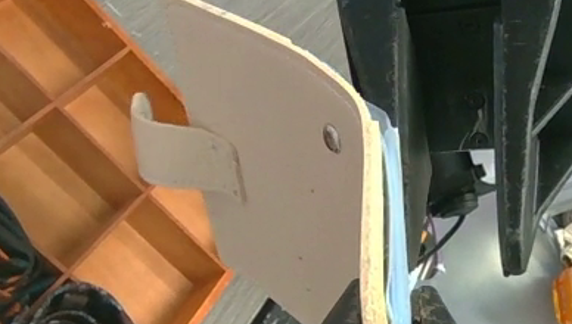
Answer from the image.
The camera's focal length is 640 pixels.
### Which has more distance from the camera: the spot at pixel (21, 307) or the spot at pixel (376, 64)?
Looks like the spot at pixel (21, 307).

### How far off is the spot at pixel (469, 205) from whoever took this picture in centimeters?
Close to 60.7 cm.

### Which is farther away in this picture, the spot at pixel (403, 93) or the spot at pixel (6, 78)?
My answer is the spot at pixel (6, 78).

